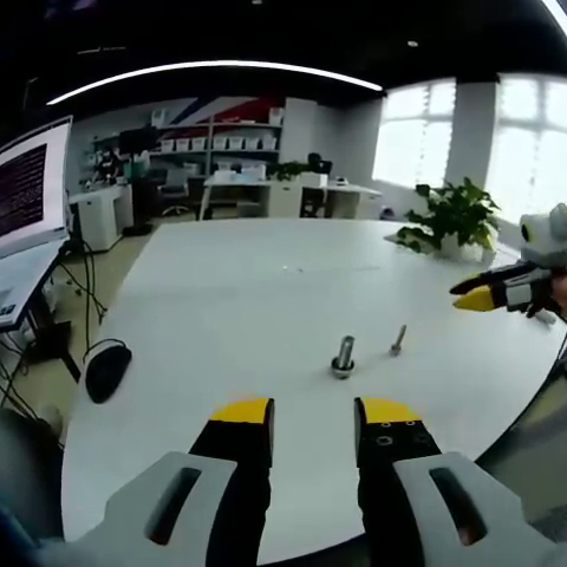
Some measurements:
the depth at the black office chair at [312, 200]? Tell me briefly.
Roughly 390.2cm.

